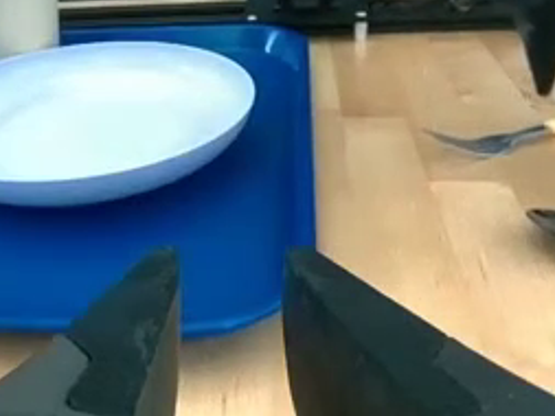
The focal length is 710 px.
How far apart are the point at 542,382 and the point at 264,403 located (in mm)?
117

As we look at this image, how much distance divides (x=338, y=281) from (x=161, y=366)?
0.094 ft

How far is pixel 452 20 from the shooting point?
733 millimetres

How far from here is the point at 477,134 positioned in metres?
0.528

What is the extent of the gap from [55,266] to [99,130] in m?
0.160

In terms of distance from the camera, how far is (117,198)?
42.1 centimetres

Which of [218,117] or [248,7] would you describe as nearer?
[218,117]

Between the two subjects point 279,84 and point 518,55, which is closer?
point 279,84

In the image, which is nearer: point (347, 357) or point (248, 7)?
point (347, 357)

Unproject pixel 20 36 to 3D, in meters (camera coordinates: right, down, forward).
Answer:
(-0.224, -0.150, 0.588)

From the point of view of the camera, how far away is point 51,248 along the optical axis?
400 mm

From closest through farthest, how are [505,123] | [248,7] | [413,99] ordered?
[505,123] < [413,99] < [248,7]

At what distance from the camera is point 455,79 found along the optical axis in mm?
616

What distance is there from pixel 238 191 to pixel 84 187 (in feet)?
0.330

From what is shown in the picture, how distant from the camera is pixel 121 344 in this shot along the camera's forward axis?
71mm

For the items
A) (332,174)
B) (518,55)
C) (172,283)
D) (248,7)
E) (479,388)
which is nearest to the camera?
(479,388)

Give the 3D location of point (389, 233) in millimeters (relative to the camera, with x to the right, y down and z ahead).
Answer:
(61, 14, 418)

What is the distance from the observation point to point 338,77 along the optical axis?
2.055 ft

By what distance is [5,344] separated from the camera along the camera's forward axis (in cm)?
33.1

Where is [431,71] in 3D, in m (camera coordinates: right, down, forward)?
(0.130, -0.120, 0.637)

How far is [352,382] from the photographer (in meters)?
0.079

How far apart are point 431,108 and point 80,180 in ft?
0.960

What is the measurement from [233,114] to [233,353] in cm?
20.5
